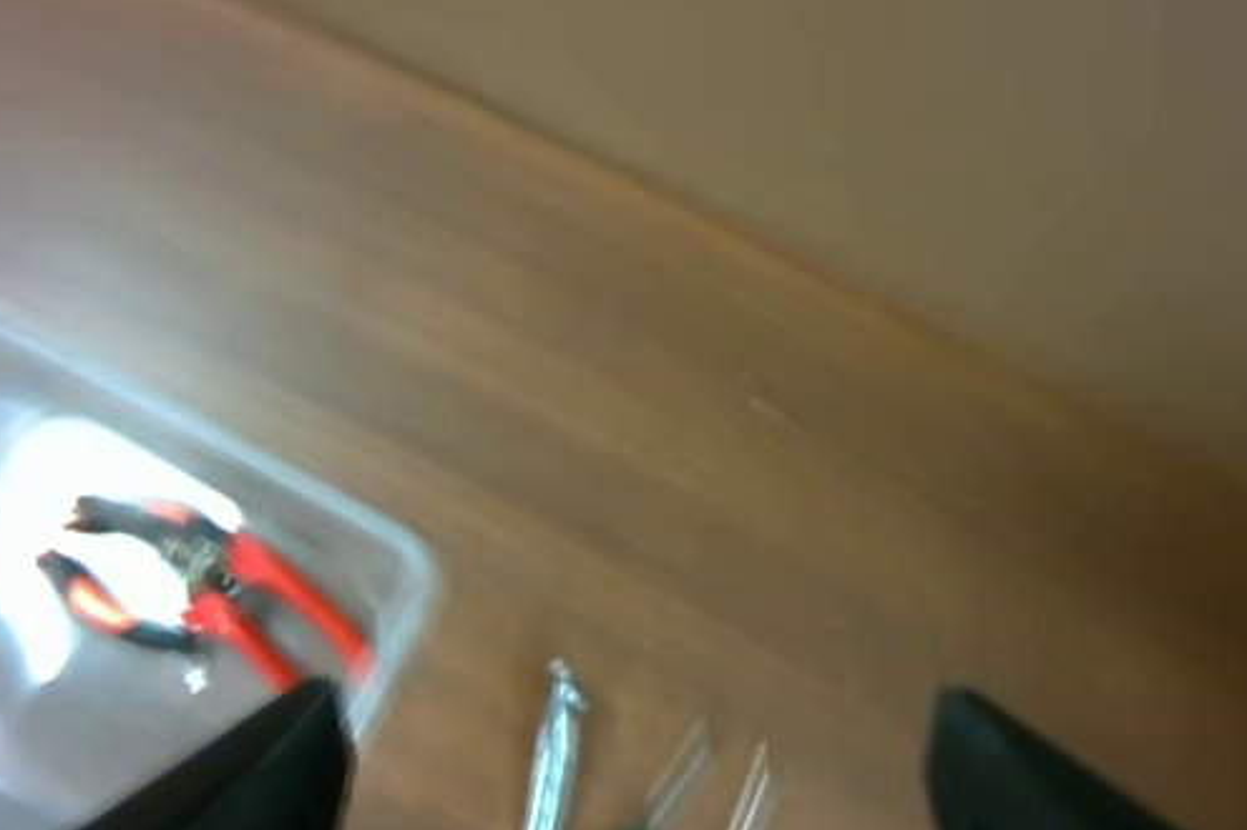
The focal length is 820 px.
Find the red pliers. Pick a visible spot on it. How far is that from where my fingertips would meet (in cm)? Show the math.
Where the fingertips would meet: pixel (634, 719), depth ≈ 9.5 cm
Red pliers: pixel (227, 562), depth ≈ 40.5 cm
Ahead = object depth − fingertip depth = 40.5 − 9.5 = 31.0 cm
Right of the fingertips ≈ -20.4 cm
Down from the fingertips ≈ 3.6 cm
Straight-line distance = √(ahead² + right² + down²) = √(31.0² + (-20.4)² + 3.6²) = 37.3 cm
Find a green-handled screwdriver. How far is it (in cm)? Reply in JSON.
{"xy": [680, 783], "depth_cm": 39.8}
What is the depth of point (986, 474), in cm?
48.1
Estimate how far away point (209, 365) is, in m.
0.439
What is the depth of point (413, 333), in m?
0.462
